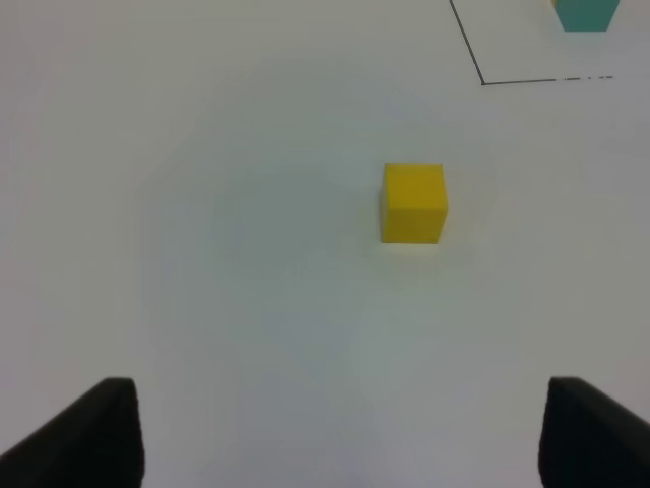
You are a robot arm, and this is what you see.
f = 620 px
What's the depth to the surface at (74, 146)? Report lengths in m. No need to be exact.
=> 0.38 meters
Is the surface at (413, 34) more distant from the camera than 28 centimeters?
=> Yes
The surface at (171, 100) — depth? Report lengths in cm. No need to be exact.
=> 41 centimeters
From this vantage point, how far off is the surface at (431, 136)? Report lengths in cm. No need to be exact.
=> 39 centimeters
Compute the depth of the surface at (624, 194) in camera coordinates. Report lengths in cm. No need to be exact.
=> 37 centimeters
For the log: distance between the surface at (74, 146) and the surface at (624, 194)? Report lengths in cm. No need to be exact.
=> 33 centimeters
